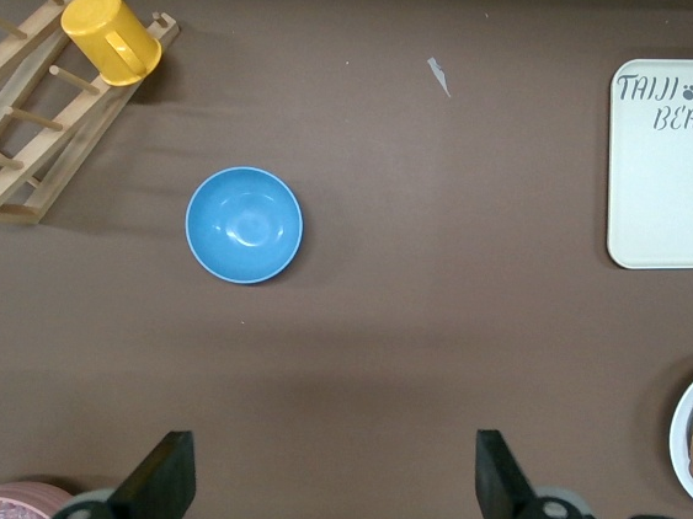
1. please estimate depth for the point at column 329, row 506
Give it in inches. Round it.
25 inches.
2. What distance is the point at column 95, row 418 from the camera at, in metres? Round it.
0.62 metres.
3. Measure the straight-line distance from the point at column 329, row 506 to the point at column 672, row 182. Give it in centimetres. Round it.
61 centimetres.
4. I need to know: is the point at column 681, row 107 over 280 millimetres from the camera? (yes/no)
Yes.
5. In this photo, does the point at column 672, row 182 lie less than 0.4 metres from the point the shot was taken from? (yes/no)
No.
